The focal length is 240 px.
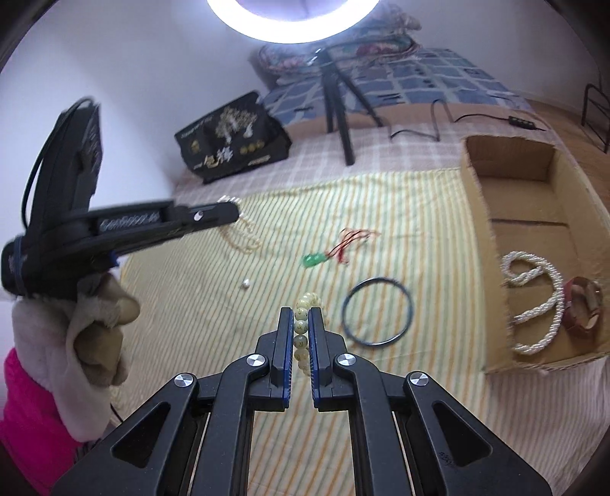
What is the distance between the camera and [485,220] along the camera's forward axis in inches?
6.01

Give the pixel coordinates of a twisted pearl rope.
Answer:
(558, 297)

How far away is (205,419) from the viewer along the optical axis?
2.51 inches

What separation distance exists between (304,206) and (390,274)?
0.160 m

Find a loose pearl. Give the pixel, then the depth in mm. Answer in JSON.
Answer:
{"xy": [246, 283], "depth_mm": 288}

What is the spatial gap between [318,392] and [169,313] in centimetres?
32.8

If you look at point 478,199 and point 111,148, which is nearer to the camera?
point 478,199

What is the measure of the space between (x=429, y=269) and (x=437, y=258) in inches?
0.61

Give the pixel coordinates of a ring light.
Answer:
(293, 23)

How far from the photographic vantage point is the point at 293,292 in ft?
0.837

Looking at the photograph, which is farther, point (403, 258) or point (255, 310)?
point (255, 310)

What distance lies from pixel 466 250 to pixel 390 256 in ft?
0.280

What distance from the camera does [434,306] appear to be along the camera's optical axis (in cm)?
18.8

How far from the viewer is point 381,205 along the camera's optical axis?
0.908 feet

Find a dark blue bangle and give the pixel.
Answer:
[377,311]

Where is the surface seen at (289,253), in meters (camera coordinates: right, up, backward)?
(-0.013, 0.000, -0.292)

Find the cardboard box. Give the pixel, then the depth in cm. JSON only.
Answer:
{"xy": [480, 213], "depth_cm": 16.8}

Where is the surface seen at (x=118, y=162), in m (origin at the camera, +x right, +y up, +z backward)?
(-0.443, 0.222, -0.412)

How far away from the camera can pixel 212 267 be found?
33.2 centimetres

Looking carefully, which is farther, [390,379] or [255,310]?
[255,310]

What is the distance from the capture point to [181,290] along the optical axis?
0.332m

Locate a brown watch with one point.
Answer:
[583,309]

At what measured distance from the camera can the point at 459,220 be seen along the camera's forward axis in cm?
22.1
